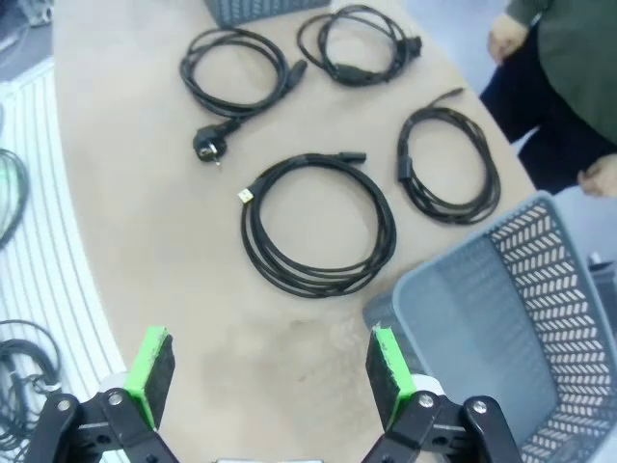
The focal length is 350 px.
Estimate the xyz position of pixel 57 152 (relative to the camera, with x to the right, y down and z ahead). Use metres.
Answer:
(-0.473, -0.163, 0.527)

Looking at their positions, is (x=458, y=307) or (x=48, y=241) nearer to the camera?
(x=458, y=307)

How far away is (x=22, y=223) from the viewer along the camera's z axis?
19.27 inches

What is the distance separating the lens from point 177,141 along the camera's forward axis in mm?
403

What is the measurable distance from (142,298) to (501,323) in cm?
43.0

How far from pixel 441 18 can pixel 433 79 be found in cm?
167.3

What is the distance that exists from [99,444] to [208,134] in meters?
0.36

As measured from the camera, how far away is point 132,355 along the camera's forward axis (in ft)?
1.10

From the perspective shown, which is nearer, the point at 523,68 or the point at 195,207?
the point at 195,207

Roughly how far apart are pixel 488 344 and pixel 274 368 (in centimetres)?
25.9

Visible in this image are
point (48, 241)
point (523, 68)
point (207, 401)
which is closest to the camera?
point (207, 401)

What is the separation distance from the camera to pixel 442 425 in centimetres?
7.7

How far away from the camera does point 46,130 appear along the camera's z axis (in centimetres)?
53.6

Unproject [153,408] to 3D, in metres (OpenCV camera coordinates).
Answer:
(-0.047, 0.051, 0.091)

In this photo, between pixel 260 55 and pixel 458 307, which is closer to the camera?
pixel 458 307

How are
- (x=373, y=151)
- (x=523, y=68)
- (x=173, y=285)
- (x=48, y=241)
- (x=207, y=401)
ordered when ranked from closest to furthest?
1. (x=207, y=401)
2. (x=173, y=285)
3. (x=373, y=151)
4. (x=48, y=241)
5. (x=523, y=68)

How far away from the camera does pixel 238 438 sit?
0.33 meters

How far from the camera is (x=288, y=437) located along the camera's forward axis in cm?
33.3

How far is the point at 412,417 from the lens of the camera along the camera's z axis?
2.97 inches

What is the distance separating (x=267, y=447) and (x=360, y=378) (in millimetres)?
126

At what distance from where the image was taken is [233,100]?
1.397ft

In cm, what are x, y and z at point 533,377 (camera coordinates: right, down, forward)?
(29.9, 18.4, 37.5)

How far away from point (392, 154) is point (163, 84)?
1.066 ft
